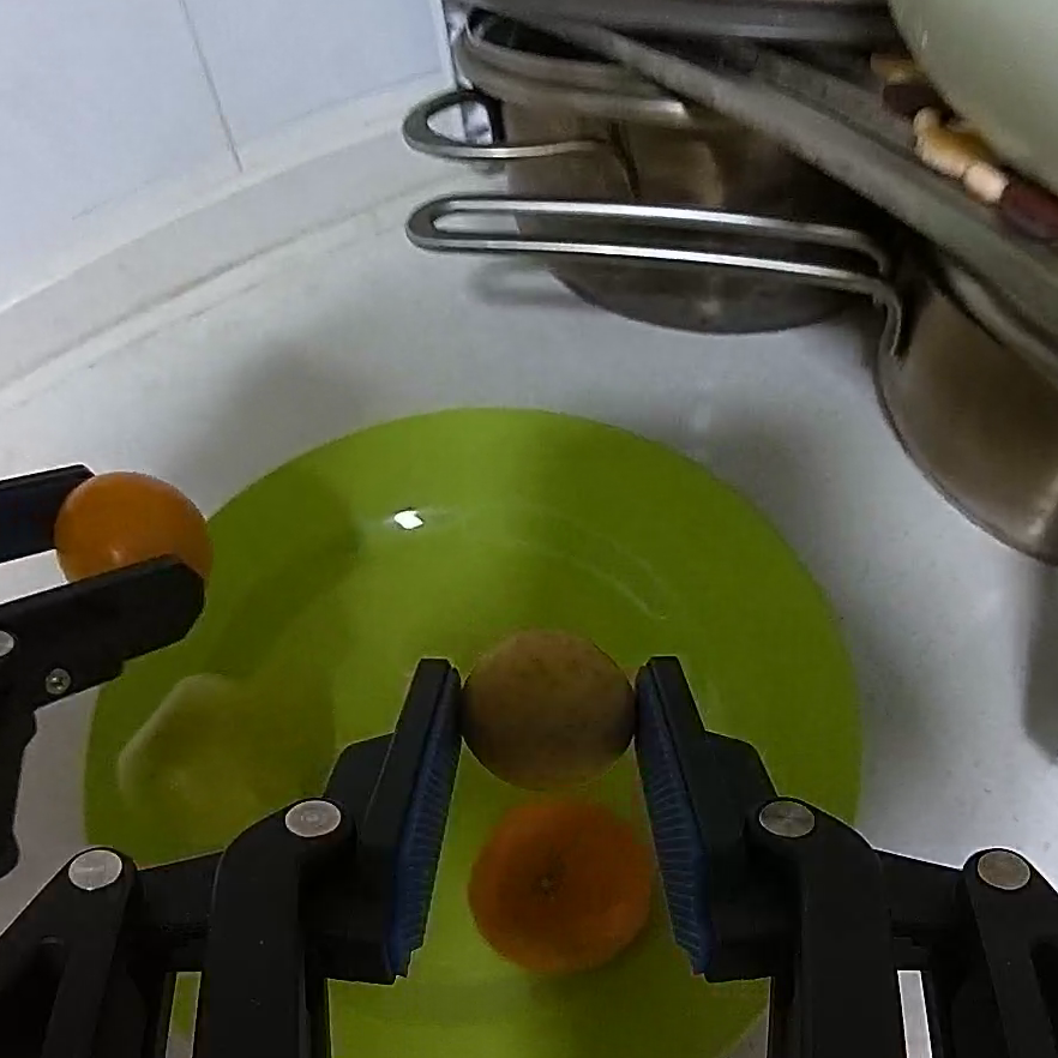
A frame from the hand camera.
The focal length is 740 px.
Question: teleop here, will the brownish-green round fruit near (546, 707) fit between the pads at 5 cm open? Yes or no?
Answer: yes

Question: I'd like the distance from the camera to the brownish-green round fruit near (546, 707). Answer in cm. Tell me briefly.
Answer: About 10 cm.

